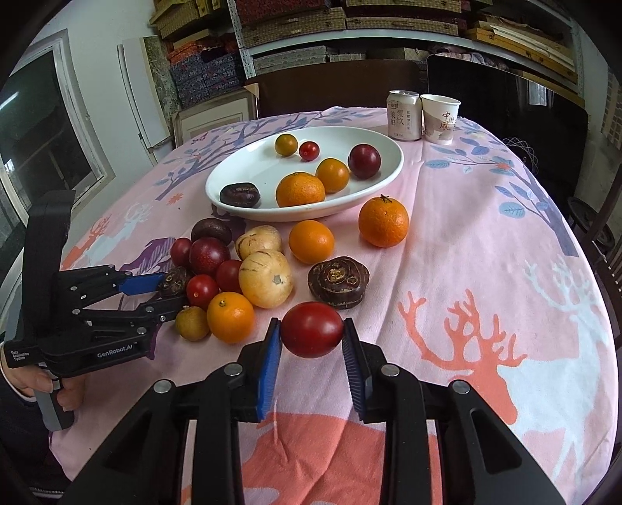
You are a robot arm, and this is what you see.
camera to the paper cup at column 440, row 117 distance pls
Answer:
301 mm
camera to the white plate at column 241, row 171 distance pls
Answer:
333 mm
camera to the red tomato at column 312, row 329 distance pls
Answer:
107 mm
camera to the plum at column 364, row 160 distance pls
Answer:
250 mm
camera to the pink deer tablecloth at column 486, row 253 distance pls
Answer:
175 mm
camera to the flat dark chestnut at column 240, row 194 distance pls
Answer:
248 mm
